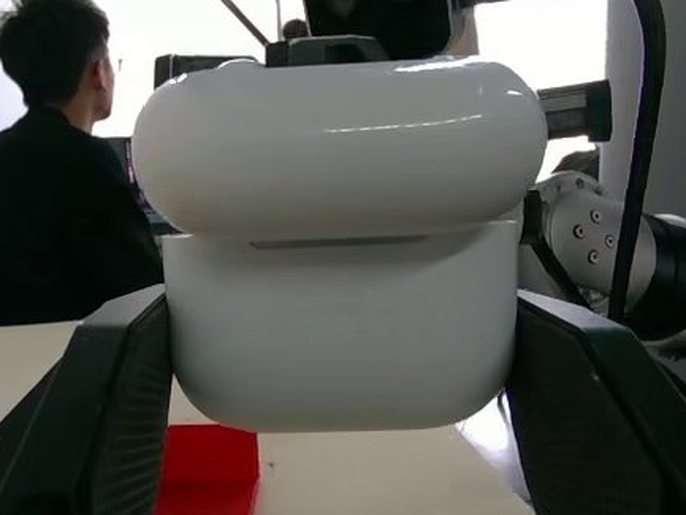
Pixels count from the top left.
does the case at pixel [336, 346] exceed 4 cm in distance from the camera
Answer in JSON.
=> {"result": true}
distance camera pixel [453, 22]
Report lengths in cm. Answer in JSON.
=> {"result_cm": 17.9}
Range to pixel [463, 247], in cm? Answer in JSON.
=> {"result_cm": 8.3}
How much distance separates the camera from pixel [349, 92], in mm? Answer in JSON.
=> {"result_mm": 75}
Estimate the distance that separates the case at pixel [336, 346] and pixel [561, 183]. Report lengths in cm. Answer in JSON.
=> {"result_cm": 22.2}
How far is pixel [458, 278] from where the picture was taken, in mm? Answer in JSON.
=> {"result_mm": 84}
